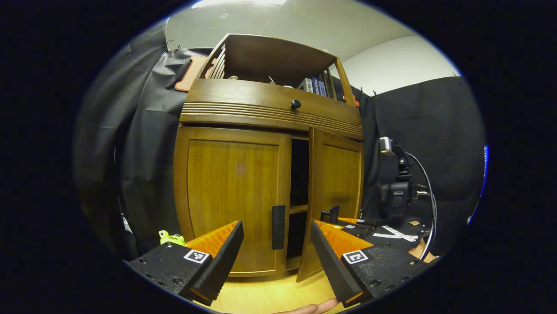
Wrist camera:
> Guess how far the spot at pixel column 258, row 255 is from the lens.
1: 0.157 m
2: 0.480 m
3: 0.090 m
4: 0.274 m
4
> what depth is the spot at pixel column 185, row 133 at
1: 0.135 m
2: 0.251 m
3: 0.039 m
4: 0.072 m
2
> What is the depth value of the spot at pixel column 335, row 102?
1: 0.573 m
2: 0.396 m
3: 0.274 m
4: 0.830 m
2
